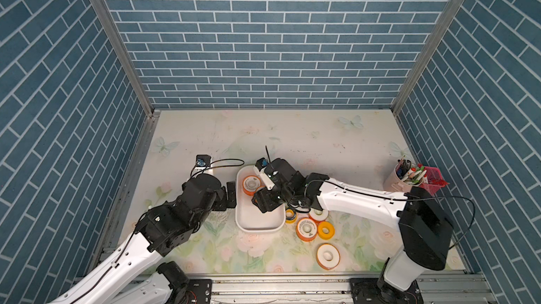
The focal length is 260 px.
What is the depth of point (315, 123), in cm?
118.8
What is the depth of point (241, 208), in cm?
91.9
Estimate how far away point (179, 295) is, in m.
0.65
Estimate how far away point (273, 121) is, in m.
1.21
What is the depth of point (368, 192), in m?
0.53
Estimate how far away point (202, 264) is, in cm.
80.8
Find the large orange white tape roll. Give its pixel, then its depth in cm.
(317, 215), 88.9 cm
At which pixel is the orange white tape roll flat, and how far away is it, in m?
(306, 228), 0.871 m
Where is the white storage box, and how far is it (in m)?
(249, 217), 0.898 m
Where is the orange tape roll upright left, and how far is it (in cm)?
(249, 188), 94.1 cm
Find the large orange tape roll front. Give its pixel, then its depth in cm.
(328, 257), 82.0 cm
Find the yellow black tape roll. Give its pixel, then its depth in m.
(291, 215), 0.902 m
